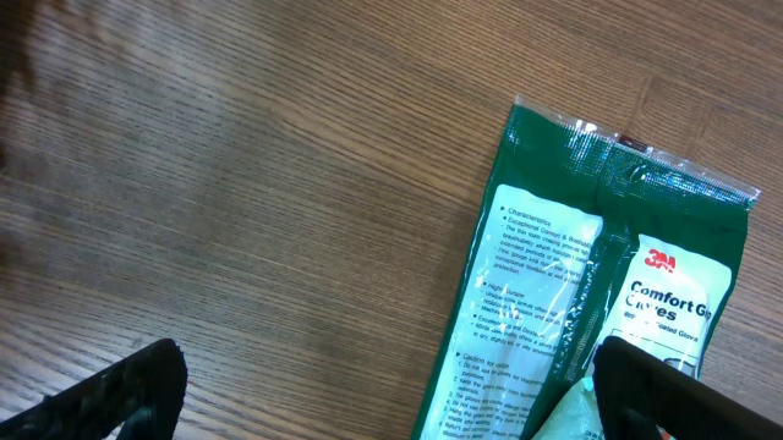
Distance from the end of the fingers to the green packet at (604, 256), please. Tell me briefly. -> The fingertips are 13.4 cm from the green packet at (604, 256).
